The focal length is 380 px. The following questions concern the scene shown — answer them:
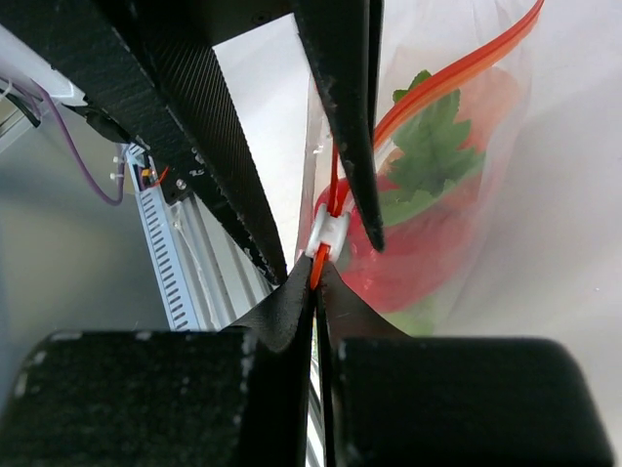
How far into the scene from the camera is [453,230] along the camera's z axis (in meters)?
0.368

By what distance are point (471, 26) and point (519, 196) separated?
0.200 meters

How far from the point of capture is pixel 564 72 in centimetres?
36.2

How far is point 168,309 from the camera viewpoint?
48.9cm

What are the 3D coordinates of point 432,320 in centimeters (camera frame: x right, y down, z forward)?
(11.4, 8.0, 36.3)

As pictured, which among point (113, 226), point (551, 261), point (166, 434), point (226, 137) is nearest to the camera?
point (166, 434)

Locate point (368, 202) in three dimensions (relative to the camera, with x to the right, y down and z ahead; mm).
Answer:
(20, -12, 132)

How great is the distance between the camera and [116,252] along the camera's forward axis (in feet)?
1.849

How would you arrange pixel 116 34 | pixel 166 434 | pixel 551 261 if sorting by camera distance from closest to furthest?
pixel 166 434
pixel 116 34
pixel 551 261

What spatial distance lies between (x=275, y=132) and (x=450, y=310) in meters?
0.299

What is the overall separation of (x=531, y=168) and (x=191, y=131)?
1.161 feet

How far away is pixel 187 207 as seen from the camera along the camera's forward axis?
0.526 meters

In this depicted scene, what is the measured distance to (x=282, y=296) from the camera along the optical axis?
11.2cm

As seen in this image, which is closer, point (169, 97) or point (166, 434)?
point (166, 434)

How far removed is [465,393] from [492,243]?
349 millimetres

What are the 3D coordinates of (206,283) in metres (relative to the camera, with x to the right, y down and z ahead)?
(-0.128, 0.058, 0.476)

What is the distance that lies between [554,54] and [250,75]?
1.211 ft

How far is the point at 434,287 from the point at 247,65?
399 millimetres

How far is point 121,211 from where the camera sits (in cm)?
58.4

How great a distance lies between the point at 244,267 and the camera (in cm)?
46.4

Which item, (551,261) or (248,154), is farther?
(551,261)

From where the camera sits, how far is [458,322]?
13.85 inches

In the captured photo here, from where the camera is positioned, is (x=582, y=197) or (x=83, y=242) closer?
(x=582, y=197)
